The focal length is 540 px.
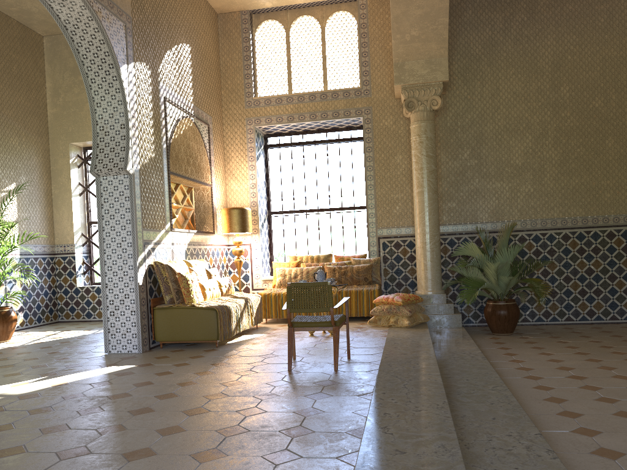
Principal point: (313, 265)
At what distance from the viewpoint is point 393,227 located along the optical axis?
13.5 metres

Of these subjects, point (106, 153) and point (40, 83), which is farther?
point (40, 83)

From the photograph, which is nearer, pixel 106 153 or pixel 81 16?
pixel 81 16

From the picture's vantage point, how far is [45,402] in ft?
20.7

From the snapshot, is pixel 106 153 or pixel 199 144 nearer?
pixel 106 153

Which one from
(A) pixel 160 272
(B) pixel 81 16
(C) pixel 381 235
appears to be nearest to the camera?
(B) pixel 81 16

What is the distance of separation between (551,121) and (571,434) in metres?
9.46

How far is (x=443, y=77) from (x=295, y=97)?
12.4 feet

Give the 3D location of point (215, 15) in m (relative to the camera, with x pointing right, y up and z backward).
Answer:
(-2.53, 6.46, -14.02)

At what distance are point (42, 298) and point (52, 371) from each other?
7.25m

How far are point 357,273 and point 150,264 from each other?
5.03 metres

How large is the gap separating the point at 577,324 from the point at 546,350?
3549 millimetres

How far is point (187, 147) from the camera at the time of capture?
1178 cm

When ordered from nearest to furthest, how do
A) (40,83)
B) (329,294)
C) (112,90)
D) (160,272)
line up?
(329,294) → (112,90) → (160,272) → (40,83)

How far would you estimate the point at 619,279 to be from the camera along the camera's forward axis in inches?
499

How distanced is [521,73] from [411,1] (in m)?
3.46

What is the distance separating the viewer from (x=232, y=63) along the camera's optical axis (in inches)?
557

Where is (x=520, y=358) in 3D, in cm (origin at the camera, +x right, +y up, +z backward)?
(356, -160, -933)

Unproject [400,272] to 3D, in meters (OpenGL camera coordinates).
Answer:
(2.18, -0.18, -13.55)

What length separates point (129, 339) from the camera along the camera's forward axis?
30.9 feet

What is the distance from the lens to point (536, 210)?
1296 cm

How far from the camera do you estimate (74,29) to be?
28.4ft

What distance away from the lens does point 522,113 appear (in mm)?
12956
